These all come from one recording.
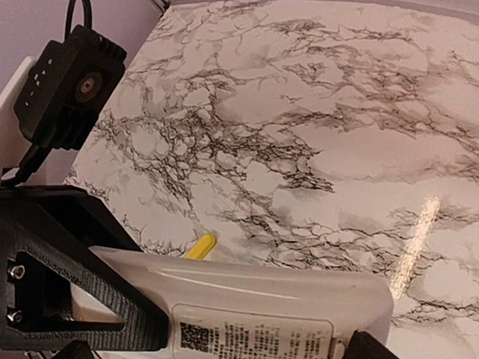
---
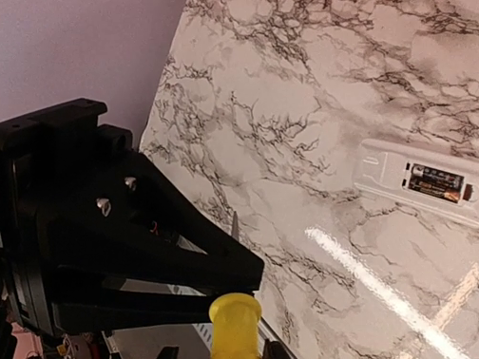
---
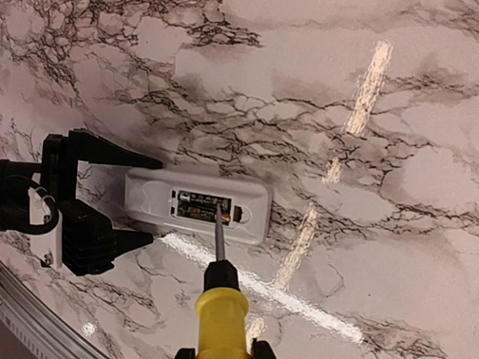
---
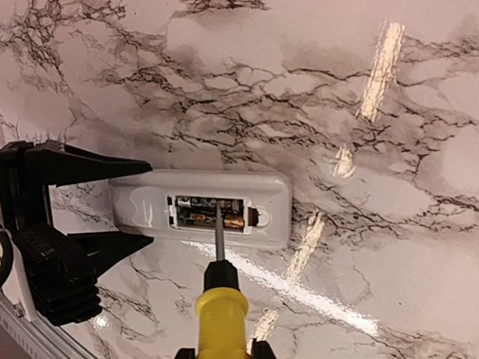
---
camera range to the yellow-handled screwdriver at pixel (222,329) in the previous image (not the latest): 92 millimeters
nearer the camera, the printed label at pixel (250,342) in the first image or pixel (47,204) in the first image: The printed label at pixel (250,342) in the first image
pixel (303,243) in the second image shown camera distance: 351 millimeters
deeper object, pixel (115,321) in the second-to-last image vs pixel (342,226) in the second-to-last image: Pixel (115,321) in the second-to-last image
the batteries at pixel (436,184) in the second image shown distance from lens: 230 millimeters
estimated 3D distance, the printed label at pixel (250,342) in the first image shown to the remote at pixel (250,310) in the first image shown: 12 millimeters
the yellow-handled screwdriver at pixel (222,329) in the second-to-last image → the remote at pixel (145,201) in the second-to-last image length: 195 millimeters
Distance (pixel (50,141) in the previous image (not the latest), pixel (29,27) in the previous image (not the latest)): 257 millimeters
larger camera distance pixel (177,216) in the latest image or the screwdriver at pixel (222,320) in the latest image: Pixel (177,216) in the latest image
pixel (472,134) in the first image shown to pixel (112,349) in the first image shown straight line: 407 millimeters
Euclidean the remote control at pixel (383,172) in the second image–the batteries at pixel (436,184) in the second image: 48 millimeters
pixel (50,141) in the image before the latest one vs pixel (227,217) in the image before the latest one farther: Pixel (227,217) in the image before the latest one
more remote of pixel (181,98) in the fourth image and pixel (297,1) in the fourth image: Pixel (181,98) in the fourth image
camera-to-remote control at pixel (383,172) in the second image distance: 263 millimeters
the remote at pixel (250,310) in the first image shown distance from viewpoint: 104 millimeters
